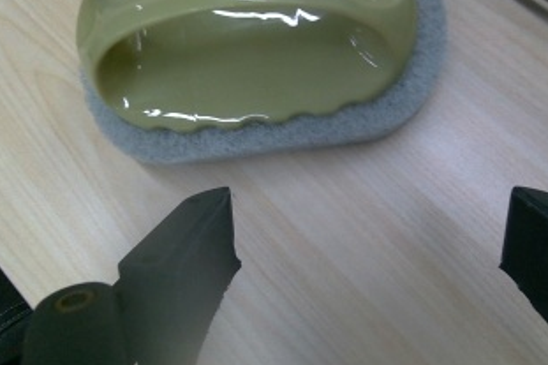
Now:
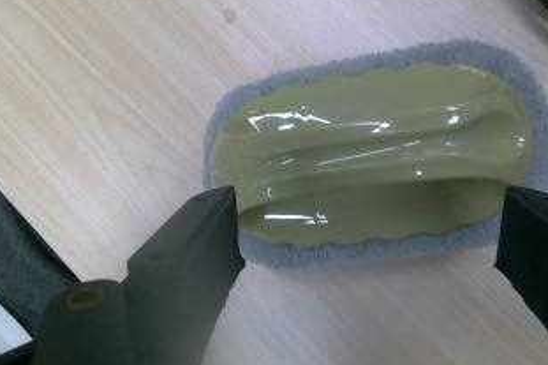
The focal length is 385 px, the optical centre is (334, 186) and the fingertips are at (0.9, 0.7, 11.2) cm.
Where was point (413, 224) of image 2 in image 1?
[295, 102]
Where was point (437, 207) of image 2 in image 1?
[319, 80]
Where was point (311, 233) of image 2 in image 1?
[186, 113]
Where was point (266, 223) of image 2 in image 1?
[137, 100]
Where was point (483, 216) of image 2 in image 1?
[370, 92]
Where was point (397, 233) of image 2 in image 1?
[278, 113]
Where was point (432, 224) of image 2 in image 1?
[315, 102]
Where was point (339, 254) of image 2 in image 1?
[217, 143]
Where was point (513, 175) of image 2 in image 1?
[392, 35]
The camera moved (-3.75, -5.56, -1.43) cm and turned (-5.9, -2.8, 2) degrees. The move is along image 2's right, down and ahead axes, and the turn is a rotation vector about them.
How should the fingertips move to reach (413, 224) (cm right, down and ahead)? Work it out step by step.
In image 1: (295, 102)
Lens distortion: small
Without the rotation = (295, 102) rotated by (5.9, 2.8, -2) degrees = (309, 61)
Parallax in y = 61 − 224 = -163 px
Pixels from centre = 61 − 186 = -125 px
Depth = (focal length × move down − pixels from centre × move ahead) / parallax = (385 × (-5.56) − (-125) × (-1.43)) / (-163) = (-2140.6 − 178.75) / (-163) = -2319.35 / (-163) = 14.2 cm
Right of the camera = (x − centre x) × depth / focal length = (413 − 334) × 14.2 / 385 = 2.9 cm
Down from the camera = (y − centre y) × depth / focal length = (224 − 186) × 14.2 / 385 = 1.4 cm
Offset = (right, down, depth) − fingertips = (2.9, 1.4, 14.2) − (0.9, 0.7, 11.2) = (2.0, 0.7, 3.0) cm
If I closed now, would that point be between the fingertips? no
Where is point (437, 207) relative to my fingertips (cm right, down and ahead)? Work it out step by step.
In image 1: (319, 80)
Lens distortion: small
Without the rotation = (319, 80) rotated by (5.9, 2.8, -2) degrees = (333, 36)
Parallax in y = 36 − 207 = -171 px
Pixels from centre = 36 − 186 = -150 px
Depth = (focal length × move down − pixels from centre × move ahead) / parallax = (385 × (-5.56) − (-150) × (-1.43)) / (-171) = (-2140.6 − 214.5) / (-171) = -2355.1 / (-171) = 13.8 cm
Right of the camera = (x − centre x) × depth / focal length = (437 − 334) × 13.8 / 385 = 3.7 cm
Down from the camera = (y − centre y) × depth / focal length = (207 − 186) × 13.8 / 385 = 0.8 cm
Offset = (right, down, depth) − fingertips = (3.7, 0.8, 13.8) − (0.9, 0.7, 11.2) = (2.8, 0.1, 2.6) cm
If I closed now, would that point be between the fingertips? no
